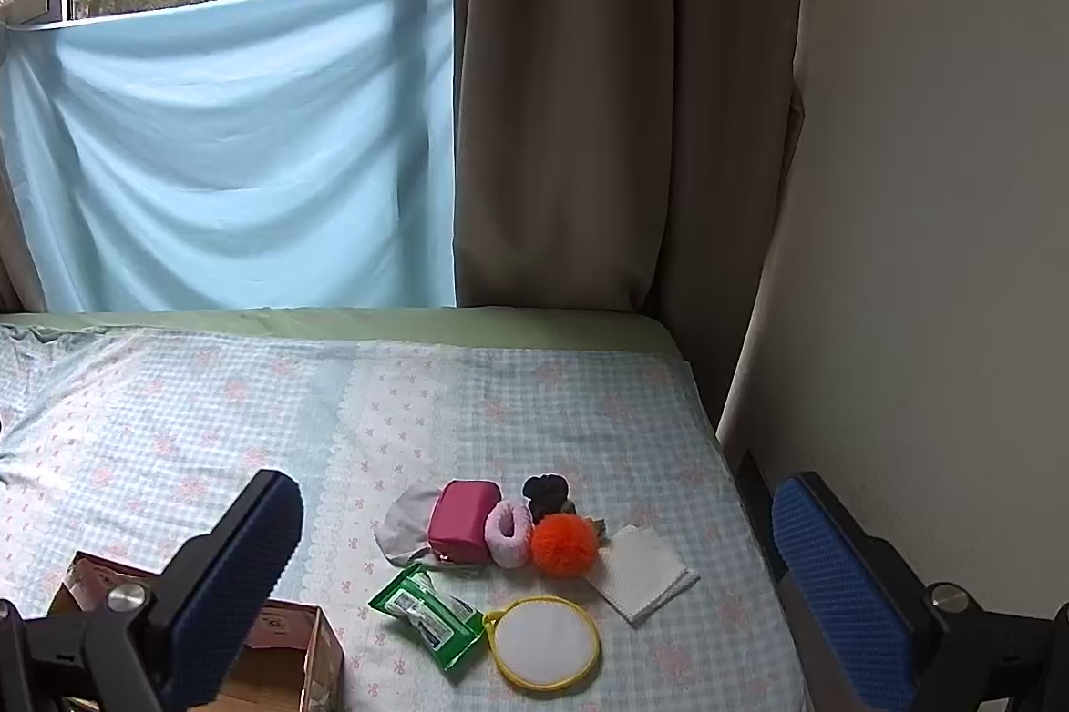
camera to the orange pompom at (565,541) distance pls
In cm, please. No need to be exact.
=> 56 cm.
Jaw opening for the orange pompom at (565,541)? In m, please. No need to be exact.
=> 0.07 m.
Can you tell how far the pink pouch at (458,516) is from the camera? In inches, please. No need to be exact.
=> 24 in.
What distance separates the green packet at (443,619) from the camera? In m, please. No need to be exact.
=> 0.50 m.
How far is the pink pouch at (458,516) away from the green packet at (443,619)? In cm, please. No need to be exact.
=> 13 cm.
